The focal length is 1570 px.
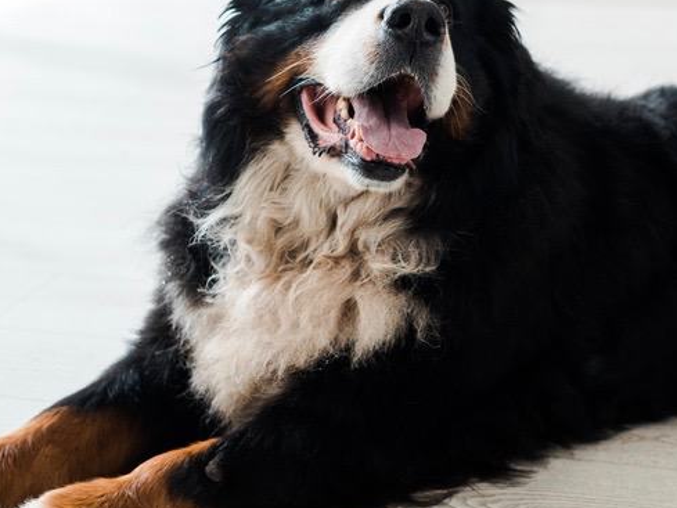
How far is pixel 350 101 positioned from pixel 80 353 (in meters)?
0.86

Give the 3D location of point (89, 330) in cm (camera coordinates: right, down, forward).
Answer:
(-45, 14, 290)

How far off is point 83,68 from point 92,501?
2.96m

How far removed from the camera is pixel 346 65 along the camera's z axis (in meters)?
2.12

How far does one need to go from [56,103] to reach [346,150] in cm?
247

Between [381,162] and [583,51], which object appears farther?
[583,51]

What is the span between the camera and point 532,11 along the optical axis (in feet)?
18.1

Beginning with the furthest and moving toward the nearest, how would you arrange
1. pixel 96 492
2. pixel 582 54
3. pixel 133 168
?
pixel 582 54 > pixel 133 168 > pixel 96 492

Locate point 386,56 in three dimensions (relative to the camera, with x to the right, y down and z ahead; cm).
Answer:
(6, -26, 209)

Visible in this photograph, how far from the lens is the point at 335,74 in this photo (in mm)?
2129

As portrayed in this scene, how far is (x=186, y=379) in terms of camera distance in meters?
2.36

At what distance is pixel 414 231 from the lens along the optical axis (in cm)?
221

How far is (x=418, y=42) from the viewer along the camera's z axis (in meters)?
2.08

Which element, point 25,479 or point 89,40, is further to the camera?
point 89,40

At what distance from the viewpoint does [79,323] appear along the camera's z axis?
2932 mm

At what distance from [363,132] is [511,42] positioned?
0.28 metres

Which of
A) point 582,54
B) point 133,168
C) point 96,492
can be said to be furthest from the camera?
point 582,54

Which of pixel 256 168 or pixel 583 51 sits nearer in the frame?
pixel 256 168

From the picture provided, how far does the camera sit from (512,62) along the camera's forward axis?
2.25 metres

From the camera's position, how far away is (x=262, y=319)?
7.42ft

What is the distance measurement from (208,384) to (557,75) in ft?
2.46

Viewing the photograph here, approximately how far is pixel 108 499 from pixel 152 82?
2.75 m

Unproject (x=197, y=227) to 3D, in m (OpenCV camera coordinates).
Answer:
(-0.21, -0.04, 2.34)
